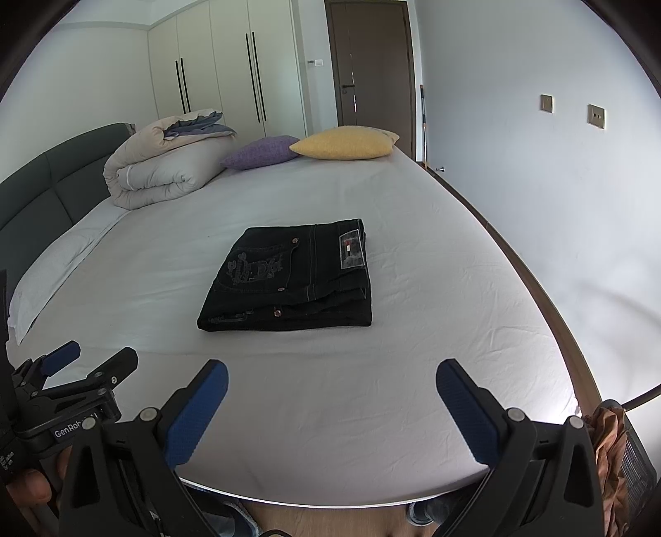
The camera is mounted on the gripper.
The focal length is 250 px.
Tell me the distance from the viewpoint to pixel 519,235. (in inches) 49.2 inches.
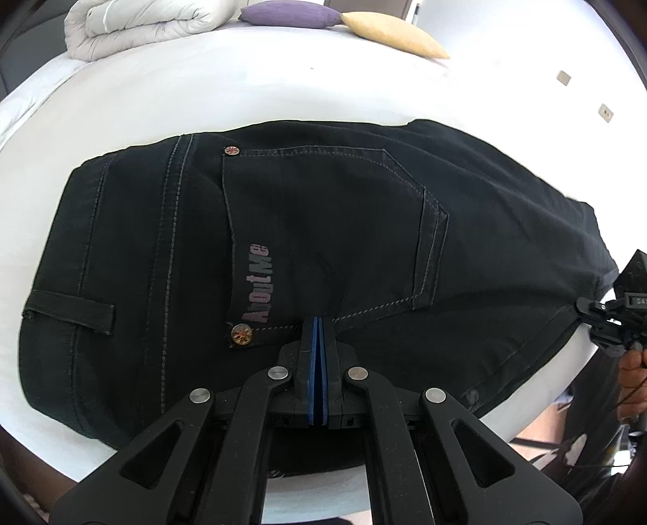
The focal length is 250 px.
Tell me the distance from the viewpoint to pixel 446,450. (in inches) 1.7 inches.
